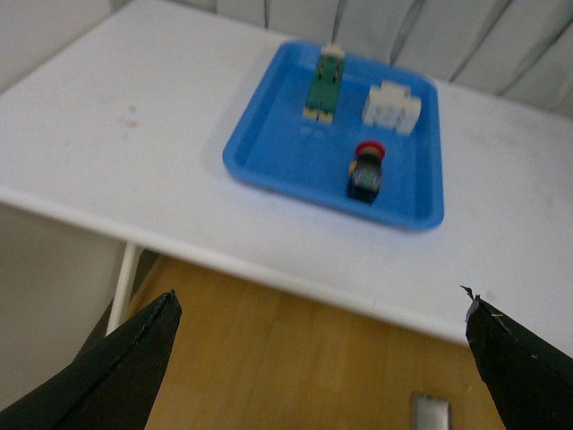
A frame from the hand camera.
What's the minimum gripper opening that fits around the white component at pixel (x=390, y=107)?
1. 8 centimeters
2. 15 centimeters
1
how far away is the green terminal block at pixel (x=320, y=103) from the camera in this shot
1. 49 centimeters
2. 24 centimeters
1
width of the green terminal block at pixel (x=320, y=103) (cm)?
4 centimeters
